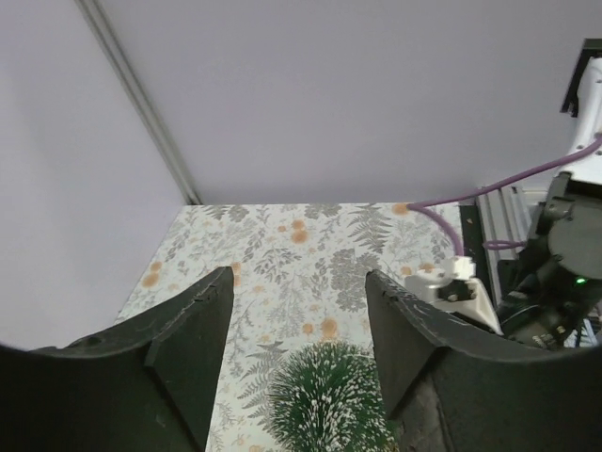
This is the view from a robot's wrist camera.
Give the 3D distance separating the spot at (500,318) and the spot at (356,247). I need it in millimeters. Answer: approximately 460 millimetres
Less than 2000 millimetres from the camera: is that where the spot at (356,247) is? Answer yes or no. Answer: yes
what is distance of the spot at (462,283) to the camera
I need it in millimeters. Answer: approximately 292 millimetres
